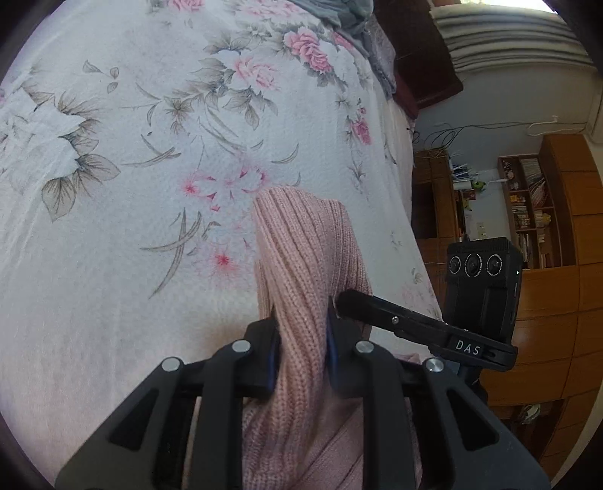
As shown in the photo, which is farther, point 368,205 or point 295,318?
point 368,205

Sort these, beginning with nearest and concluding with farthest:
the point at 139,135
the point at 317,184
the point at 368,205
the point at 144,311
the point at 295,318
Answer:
the point at 295,318 → the point at 144,311 → the point at 139,135 → the point at 317,184 → the point at 368,205

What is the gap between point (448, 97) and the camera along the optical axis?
110.4 centimetres

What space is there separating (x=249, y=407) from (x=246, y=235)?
7.16 inches

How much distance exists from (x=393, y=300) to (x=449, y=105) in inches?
69.39

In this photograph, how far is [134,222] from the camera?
13.9 cm

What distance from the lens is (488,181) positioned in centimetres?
185.0

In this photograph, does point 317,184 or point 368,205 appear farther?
point 368,205

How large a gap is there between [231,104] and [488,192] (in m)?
2.739

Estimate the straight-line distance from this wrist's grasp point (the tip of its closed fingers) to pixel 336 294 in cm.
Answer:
2.5

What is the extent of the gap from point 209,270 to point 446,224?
2.037 meters

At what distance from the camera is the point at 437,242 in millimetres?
1745

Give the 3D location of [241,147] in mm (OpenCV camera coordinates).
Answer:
(-75, -122, 258)

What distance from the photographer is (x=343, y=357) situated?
78mm

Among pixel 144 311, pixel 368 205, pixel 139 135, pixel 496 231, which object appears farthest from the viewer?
pixel 496 231

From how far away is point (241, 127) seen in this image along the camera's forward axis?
0.864 ft

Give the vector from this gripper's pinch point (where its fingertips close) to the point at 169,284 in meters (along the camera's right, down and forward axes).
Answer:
(-0.099, -0.007, 0.020)

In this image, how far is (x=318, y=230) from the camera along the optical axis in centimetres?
12.0

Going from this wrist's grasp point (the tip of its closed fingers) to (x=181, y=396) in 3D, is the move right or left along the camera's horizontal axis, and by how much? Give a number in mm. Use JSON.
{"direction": "left", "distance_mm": 40}

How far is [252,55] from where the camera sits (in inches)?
11.36

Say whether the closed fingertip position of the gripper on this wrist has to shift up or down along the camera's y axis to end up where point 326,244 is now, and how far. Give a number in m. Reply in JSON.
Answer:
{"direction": "up", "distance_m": 0.036}

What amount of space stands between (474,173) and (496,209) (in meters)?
0.468

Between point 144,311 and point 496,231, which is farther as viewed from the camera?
point 496,231

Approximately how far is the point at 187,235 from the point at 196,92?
19.3cm

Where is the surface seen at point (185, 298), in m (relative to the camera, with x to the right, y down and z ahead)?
(-0.089, 0.039, 0.158)

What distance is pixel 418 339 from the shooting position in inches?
4.88

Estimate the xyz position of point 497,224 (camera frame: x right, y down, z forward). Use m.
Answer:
(2.049, -0.242, 1.789)
